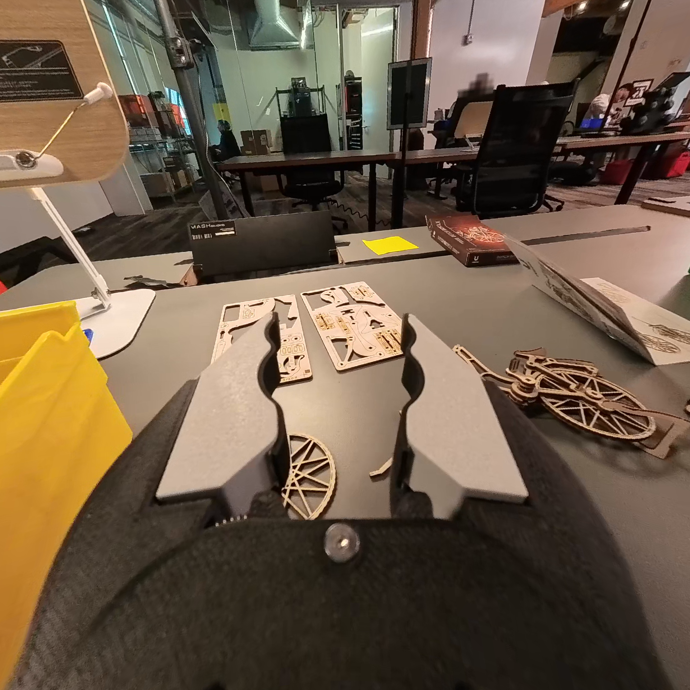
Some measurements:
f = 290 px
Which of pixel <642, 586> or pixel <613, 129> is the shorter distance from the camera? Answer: Pixel <642, 586>
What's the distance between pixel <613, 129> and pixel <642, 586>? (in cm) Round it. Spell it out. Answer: Three hundred eighty-two centimetres
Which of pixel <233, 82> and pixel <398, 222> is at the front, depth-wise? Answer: Pixel <398, 222>
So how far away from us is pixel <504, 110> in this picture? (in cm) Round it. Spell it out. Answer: One hundred sixty-two centimetres
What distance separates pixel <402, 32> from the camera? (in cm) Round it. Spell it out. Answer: Four hundred fifty-six centimetres
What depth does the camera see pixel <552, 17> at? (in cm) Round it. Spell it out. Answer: Four hundred ninety-one centimetres
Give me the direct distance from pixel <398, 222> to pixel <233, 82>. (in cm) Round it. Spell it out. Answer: Four hundred ninety centimetres
